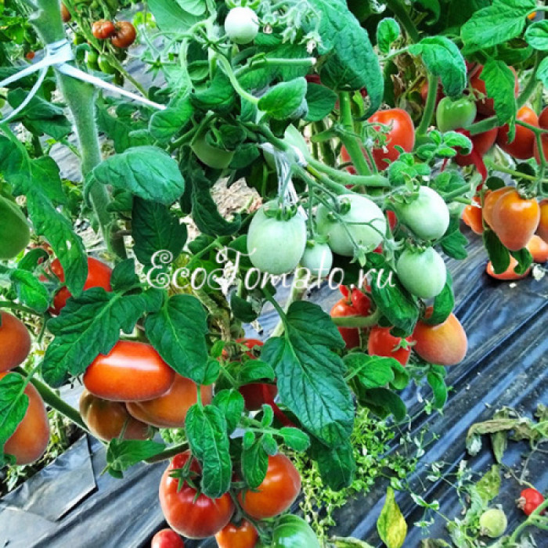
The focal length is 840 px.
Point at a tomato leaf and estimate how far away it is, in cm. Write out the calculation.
Location: (312, 373)
Endpoints: (292, 304), (333, 445)
Size in the image = √((333 - 292)² + (445 - 304)²) = 147 px
Real size ≈ 12.6 cm
Distance = focal length × real size / size in the image = 840 × 12.6 / 147 = 72.0 cm
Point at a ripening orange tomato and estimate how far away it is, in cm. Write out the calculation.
Location: (515, 219)
Endpoints: (513, 250), (516, 190)
Size in the image = √((516 - 513)² + (250 - 190)²) = 60 px
Real size ≈ 6.7 cm
Distance = focal length × real size / size in the image = 840 × 6.7 / 60 = 93.8 cm
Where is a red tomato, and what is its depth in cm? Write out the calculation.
Location: (129, 373)
Endpoints: (84, 376), (173, 371)
Size in the image = √((173 - 84)² + (376 - 371)²) = 89 px
Real size ≈ 7.2 cm
Distance = focal length × real size / size in the image = 840 × 7.2 / 89 = 68.0 cm
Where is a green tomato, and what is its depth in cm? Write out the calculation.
Location: (275, 240)
Endpoints: (273, 200), (278, 275)
Size in the image = √((278 - 273)² + (275 - 200)²) = 75 px
Real size ≈ 5.4 cm
Distance = focal length × real size / size in the image = 840 × 5.4 / 75 = 60.5 cm
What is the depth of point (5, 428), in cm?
65.7
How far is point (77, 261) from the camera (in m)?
0.630
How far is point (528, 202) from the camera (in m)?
0.938
